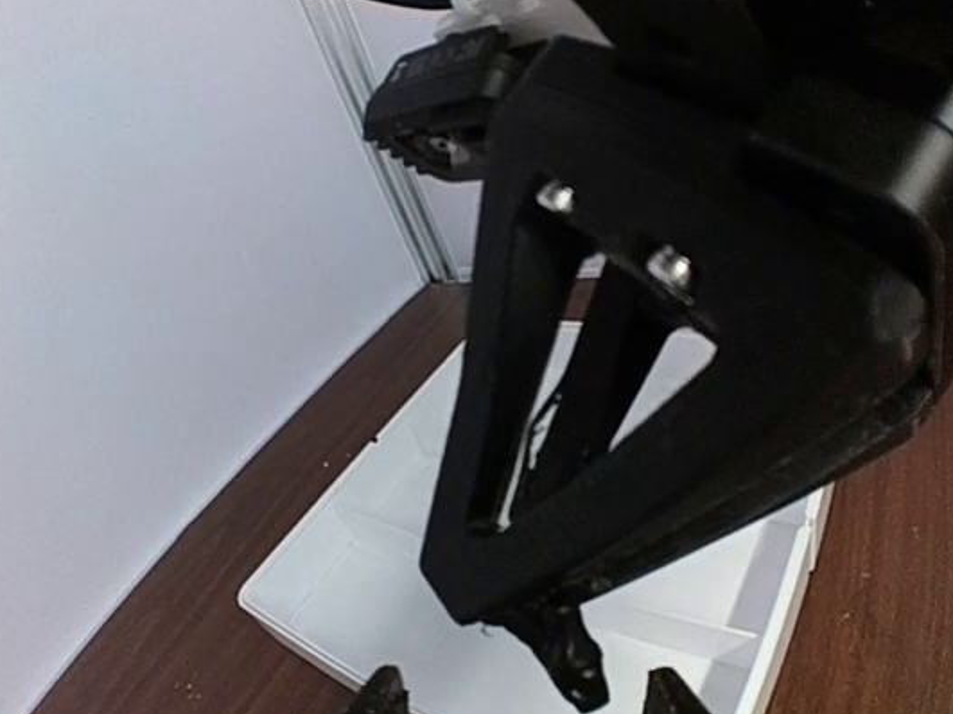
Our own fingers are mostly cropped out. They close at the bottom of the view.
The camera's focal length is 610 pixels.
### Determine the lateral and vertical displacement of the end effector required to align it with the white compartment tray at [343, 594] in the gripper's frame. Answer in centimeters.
10.7 cm to the left, then 16.3 cm down

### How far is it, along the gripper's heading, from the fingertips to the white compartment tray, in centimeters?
18.7 cm

